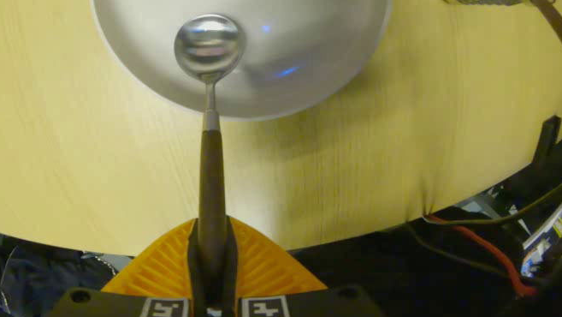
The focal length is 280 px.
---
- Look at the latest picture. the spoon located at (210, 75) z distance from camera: 6.3 in
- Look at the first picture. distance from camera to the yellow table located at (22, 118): 7.3 in
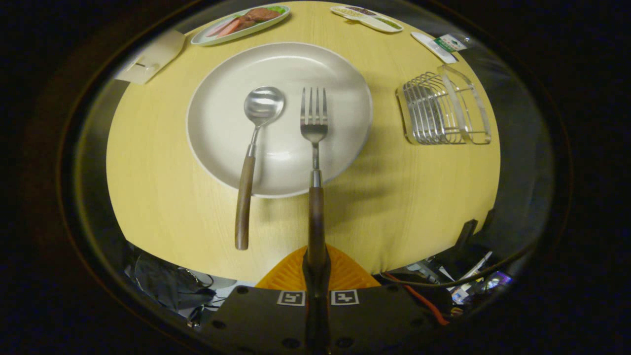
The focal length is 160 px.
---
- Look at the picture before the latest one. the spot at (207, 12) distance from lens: 6.3 in
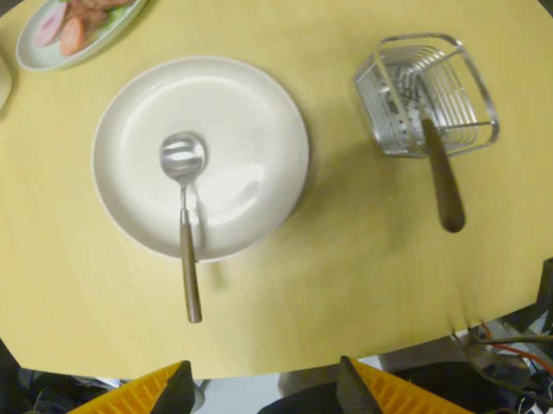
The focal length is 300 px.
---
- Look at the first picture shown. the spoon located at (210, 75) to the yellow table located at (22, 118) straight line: 8.2 in
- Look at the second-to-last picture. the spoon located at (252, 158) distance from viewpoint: 5.4 in
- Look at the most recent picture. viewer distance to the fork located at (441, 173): 5.9 in
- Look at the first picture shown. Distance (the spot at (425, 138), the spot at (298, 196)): 5.2 in
